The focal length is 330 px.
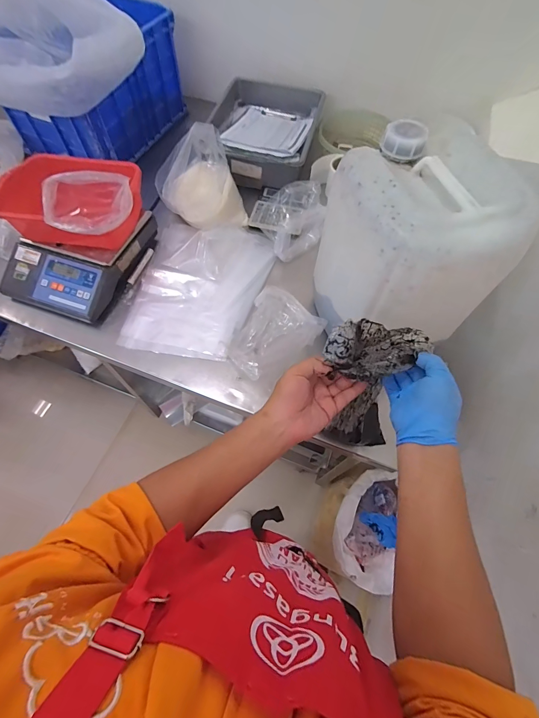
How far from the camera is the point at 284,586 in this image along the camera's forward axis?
31.4 centimetres

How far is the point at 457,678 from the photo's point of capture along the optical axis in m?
0.275

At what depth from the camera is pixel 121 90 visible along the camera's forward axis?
0.896 m

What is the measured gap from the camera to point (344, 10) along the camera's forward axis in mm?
992

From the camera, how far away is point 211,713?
7.14 inches

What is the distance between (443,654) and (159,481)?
0.332 metres

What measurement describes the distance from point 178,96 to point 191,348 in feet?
3.228

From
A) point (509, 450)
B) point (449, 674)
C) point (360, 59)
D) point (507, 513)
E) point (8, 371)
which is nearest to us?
point (449, 674)

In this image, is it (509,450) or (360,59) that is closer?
(509,450)

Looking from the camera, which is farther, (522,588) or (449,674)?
(522,588)

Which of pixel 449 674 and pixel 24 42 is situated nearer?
pixel 449 674

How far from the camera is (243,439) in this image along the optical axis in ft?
1.290

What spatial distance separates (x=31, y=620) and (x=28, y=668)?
0.032 m

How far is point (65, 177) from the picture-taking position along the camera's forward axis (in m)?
0.640

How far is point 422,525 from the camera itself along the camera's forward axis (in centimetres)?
34.6

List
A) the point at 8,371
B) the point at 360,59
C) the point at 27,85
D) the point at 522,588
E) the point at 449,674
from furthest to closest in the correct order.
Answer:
the point at 8,371
the point at 360,59
the point at 27,85
the point at 522,588
the point at 449,674

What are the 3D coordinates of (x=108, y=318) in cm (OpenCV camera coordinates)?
(-38.1, -9.6, 77.3)

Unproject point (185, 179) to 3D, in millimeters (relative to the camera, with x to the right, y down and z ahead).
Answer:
(-209, -448, 812)

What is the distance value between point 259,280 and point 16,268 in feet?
1.896

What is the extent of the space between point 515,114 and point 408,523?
1.116m

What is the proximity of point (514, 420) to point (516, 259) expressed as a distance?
0.490 metres

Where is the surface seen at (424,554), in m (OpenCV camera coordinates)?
(0.159, 0.201, 0.336)

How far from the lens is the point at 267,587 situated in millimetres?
295
